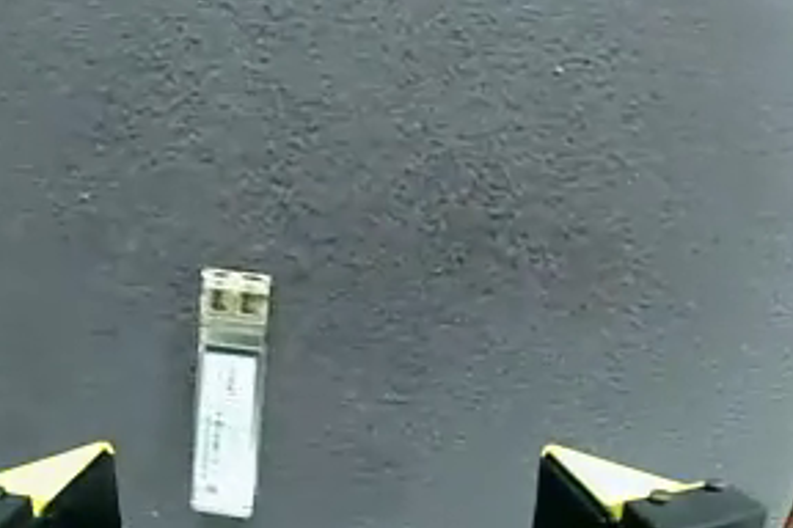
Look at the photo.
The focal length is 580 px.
Give me the width of the optical module, please. (in metres) Leave out the unit.
0.014
